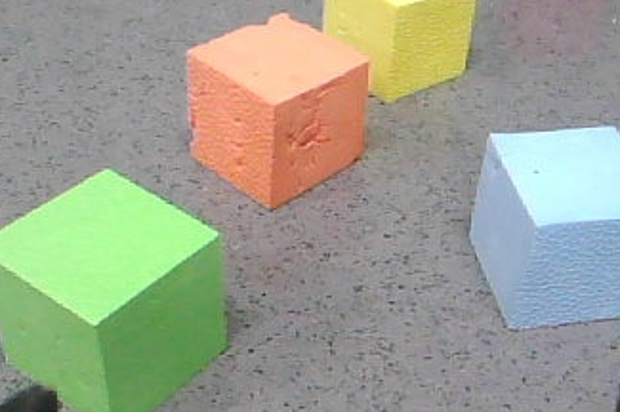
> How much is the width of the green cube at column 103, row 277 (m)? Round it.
0.09
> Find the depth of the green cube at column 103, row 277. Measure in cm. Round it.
32
